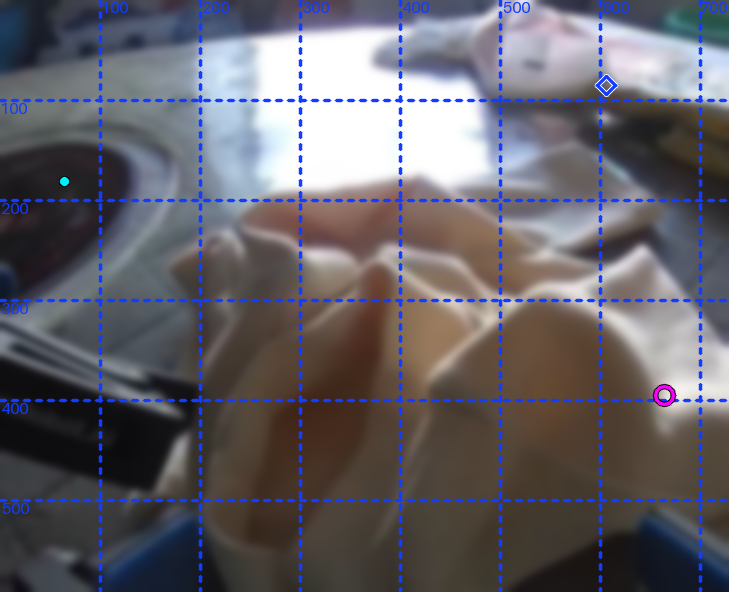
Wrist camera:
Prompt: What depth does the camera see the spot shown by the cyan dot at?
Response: 431 millimetres

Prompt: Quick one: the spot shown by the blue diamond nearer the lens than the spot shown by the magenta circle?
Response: No

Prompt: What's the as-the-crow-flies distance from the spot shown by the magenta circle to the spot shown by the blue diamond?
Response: 324 millimetres

